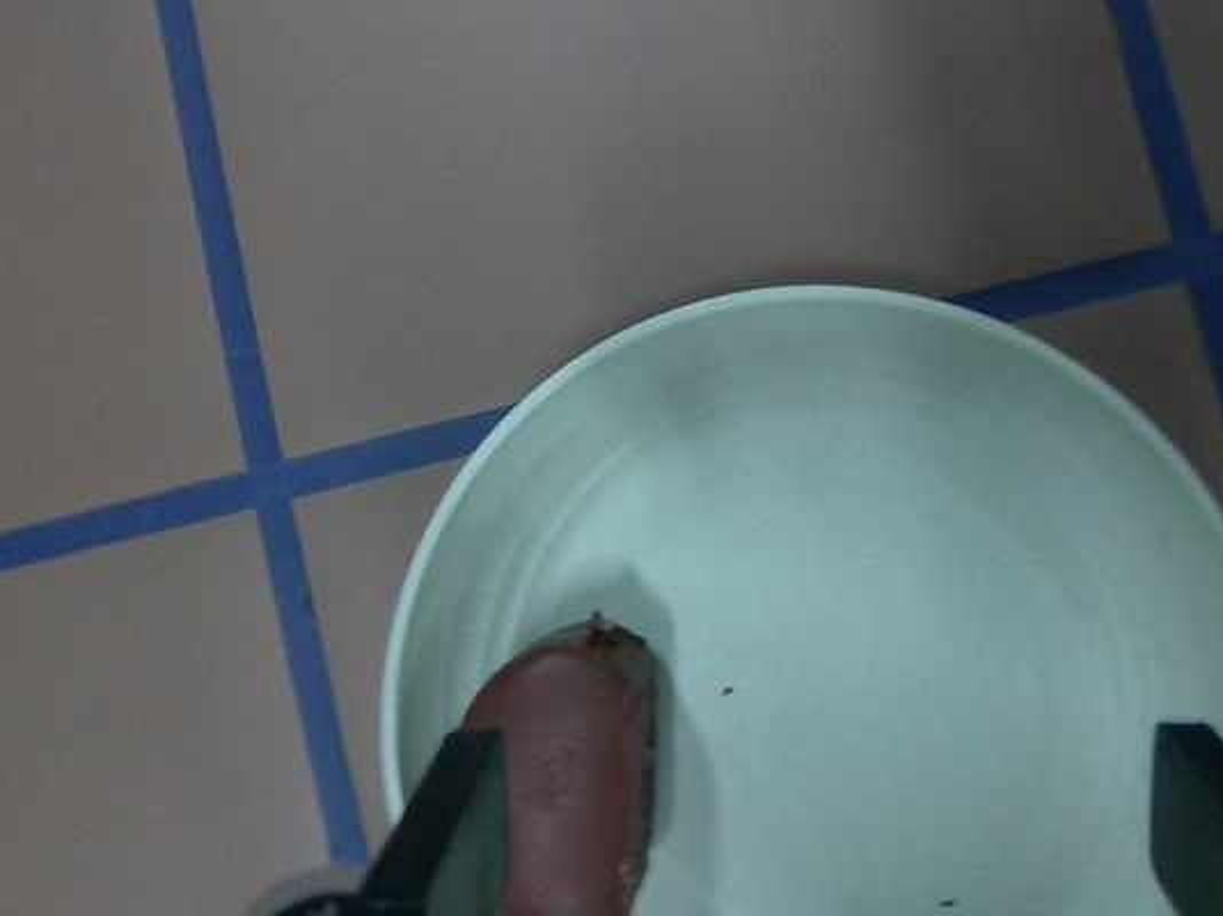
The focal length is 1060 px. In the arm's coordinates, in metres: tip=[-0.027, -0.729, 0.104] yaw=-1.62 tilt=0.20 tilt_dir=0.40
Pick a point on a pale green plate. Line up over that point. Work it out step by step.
Pale green plate: pixel (924, 573)
Going straight down, the gripper lands at: (825, 636)
Gap right in the image ~ 0.024 m
Gap up in the image ~ 0.015 m
Image right, in the arm's axes = (cos(yaw), sin(yaw)) = (cos(-1.62), sin(-1.62)) = (-0.049, -0.999)
Image up, in the arm's axes = (-sin(yaw), cos(yaw)) = (0.999, -0.049)
Move = gap right * image right + gap up * image up = 0.024 * (-0.049, -0.999) + 0.015 * (0.999, -0.049) = (0.014, -0.025) m
Goal = tip + move = (-0.027, -0.729) + (0.014, -0.025) = (-0.013, -0.754) m
Length of the move = sqrt(0.014**2 + (-0.025)**2) = 0.029 m
Lined up before moving (within 0.02 m)? 0.029 >= 0.02, so no
